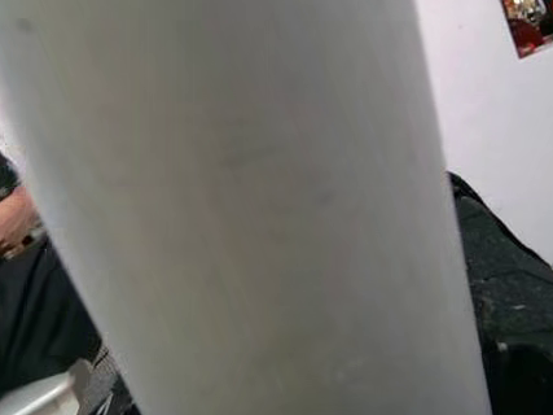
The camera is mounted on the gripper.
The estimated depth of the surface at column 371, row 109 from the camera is 5 cm.
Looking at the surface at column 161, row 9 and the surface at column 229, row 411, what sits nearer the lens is the surface at column 161, row 9.
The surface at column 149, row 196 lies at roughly 5 cm from the camera.
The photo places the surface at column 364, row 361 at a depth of 6 cm.
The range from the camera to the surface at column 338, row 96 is 5 cm.
